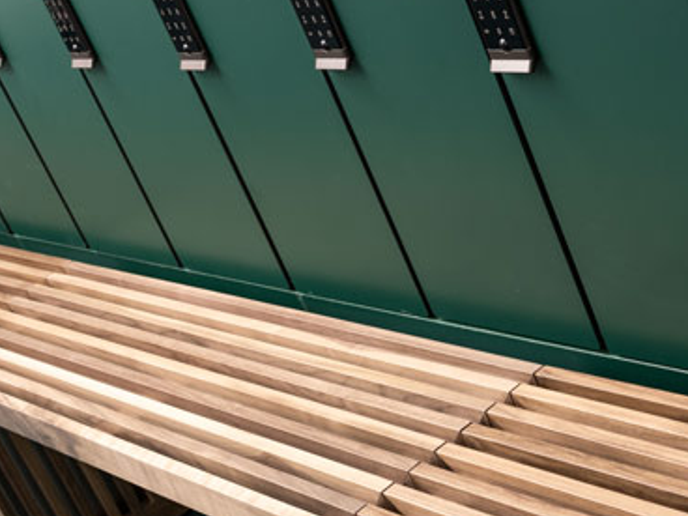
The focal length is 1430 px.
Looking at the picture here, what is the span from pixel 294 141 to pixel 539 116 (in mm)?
818

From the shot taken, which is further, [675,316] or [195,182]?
[195,182]

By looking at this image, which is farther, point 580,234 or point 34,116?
point 34,116

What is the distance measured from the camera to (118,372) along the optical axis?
330 cm

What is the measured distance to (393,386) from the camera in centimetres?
278

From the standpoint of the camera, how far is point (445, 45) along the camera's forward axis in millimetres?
2478

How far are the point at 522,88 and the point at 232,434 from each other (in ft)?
3.02

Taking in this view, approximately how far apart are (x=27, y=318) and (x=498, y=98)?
1.86m

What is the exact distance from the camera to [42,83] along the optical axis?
394 cm

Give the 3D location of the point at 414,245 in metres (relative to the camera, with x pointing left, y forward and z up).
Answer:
(-0.14, 2.90, 0.02)

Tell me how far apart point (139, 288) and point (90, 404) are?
68 cm

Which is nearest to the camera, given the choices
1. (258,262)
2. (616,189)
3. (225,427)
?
(616,189)

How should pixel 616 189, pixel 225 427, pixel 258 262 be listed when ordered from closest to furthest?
1. pixel 616 189
2. pixel 225 427
3. pixel 258 262

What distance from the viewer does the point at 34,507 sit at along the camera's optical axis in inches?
152

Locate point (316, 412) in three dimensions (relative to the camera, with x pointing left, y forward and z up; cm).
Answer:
(5, 278, -30)

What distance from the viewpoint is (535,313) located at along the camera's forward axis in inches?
106

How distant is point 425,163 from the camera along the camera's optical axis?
2.71 meters

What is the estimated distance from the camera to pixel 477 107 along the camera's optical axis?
2.51 metres

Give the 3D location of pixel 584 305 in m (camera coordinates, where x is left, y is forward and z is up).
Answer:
(-0.43, 2.55, -0.08)

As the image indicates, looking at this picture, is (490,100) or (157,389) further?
(157,389)

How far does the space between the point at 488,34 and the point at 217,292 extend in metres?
1.48

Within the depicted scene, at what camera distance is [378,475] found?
98.9 inches

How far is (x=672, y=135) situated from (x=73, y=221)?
8.01 ft
